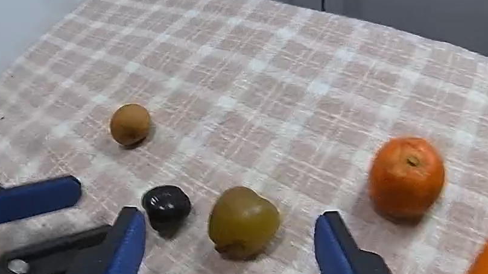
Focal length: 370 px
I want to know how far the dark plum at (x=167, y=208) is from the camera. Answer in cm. About 18.2 centimetres.
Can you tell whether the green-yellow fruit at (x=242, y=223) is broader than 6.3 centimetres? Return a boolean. False
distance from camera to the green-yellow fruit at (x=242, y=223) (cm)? About 16.0 centimetres.
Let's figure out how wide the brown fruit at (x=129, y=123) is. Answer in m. About 0.029 metres.
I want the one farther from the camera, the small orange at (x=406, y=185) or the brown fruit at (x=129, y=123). The brown fruit.
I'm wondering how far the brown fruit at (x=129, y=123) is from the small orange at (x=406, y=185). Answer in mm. About 162 millimetres.
